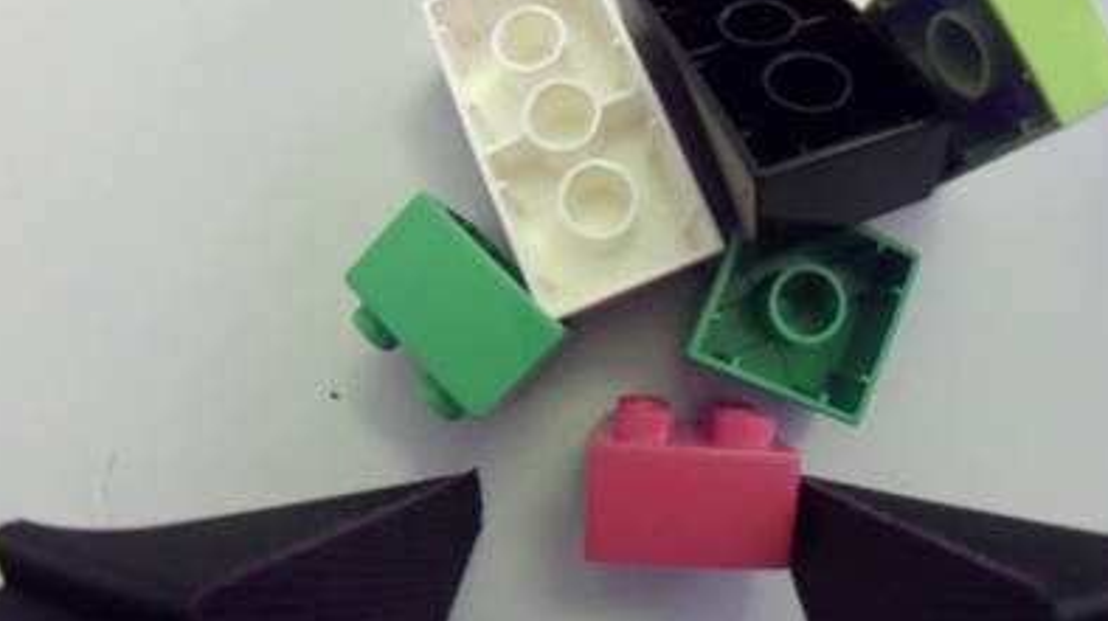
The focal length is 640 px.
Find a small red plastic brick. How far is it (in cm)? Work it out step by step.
Position in the image: (696, 481)
Opposite edges: (585, 476), (798, 492)
Apparent size = √((798 - 585)² + (492 - 476)²) = 214 px
Real size ≈ 3.2 cm
Depth = focal length · real size / apparent size = 640 · 3.2 / 214 = 9.6 cm
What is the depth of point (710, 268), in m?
0.12
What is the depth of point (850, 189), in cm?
8.4
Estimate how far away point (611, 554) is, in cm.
9.1
